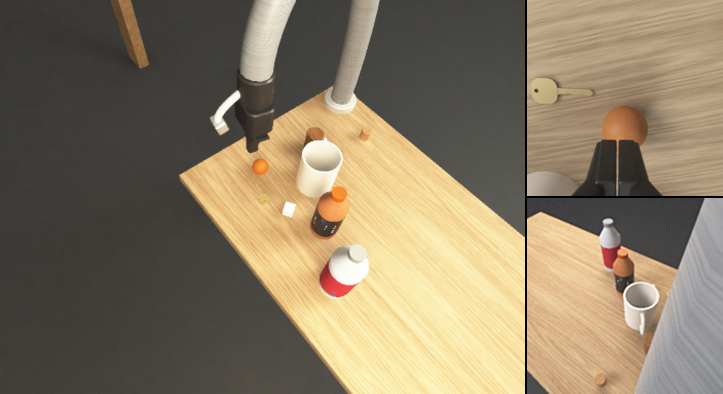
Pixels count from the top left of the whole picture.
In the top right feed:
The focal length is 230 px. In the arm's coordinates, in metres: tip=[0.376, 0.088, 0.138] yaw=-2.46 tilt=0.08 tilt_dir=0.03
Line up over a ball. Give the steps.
Ball: pixel (625, 125)
Going straight down, the gripper lands at: (625, 94)
Error right in the image: about 0.002 m
Error up in the image: about -0.015 m
Image right, in the arm's axes = (cos(yaw), sin(yaw)) = (cos(-2.46), sin(-2.46)) = (-0.777, -0.630)
Image up, in the arm's axes = (-sin(yaw), cos(yaw)) = (0.630, -0.777)
Move = error right * image right + error up * image up = 0.002 * (-0.777, -0.630) + (-0.015) * (0.630, -0.777) = (-0.011, 0.010) m
Goal = tip + move = (0.376, 0.088) + (-0.011, 0.010) = (0.365, 0.098) m
Distance to move = sqrt((-0.011)^2 + 0.010^2) = 0.015 m
Lined up already (within 0.02 m)? 0.015 < 0.02, so yes
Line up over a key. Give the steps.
Key: pixel (552, 90)
Going straight down, the gripper lands at: (625, 94)
Error right in the image: about -0.066 m
Error up in the image: about 0.002 m
Image right, in the arm's axes = (cos(yaw), sin(yaw)) = (cos(-2.46), sin(-2.46)) = (-0.777, -0.630)
Image up, in the arm's axes = (-sin(yaw), cos(yaw)) = (0.630, -0.777)
Move = error right * image right + error up * image up = -0.066 * (-0.777, -0.630) + 0.002 * (0.630, -0.777) = (0.053, 0.040) m
Goal = tip + move = (0.376, 0.088) + (0.053, 0.040) = (0.429, 0.128) m
Distance to move = sqrt(0.053^2 + 0.040^2) = 0.066 m
Lined up already (within 0.02 m)? 0.066 >= 0.02, so no
